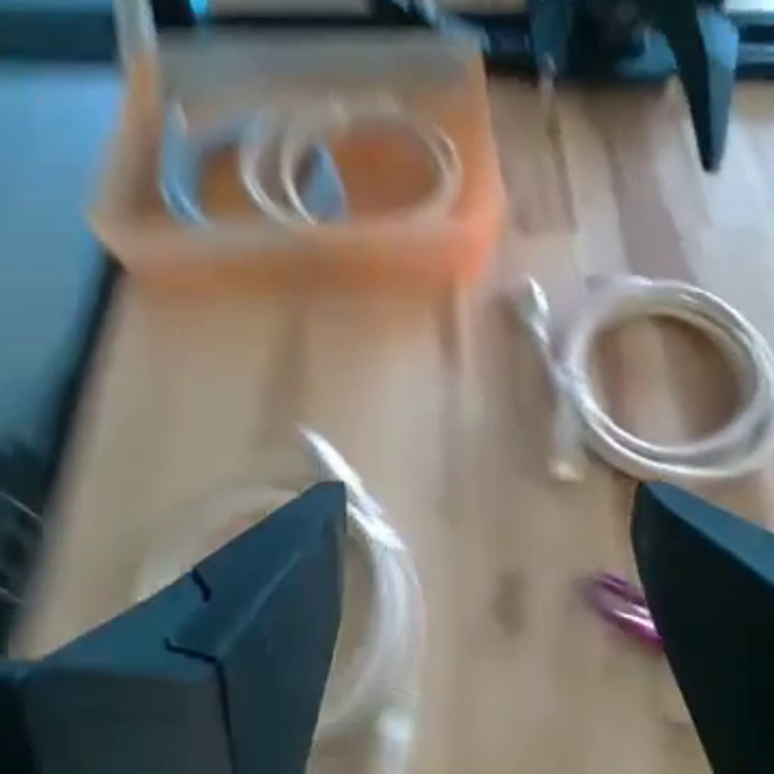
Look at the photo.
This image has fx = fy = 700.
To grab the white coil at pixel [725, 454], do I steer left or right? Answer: right
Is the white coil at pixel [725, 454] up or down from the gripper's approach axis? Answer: down
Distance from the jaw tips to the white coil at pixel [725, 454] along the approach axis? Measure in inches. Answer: 10.9
